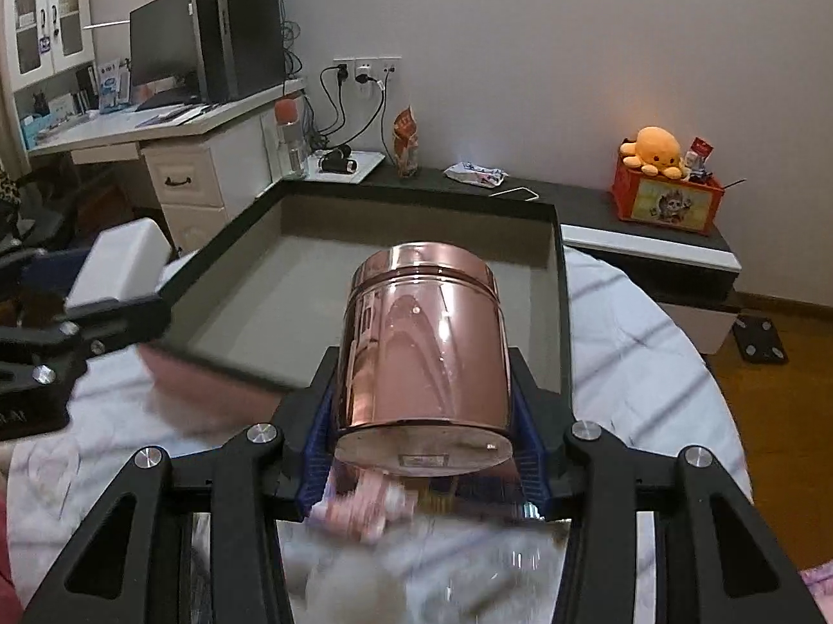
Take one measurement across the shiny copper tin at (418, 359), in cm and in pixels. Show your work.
True size ≈ 4.2 cm
Edges: (340, 357), (508, 362)
Apparent size = √((508 - 340)² + (362 - 357)²) = 168 px
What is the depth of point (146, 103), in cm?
128.1
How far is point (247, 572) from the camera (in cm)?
4.0
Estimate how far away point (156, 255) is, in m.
0.15
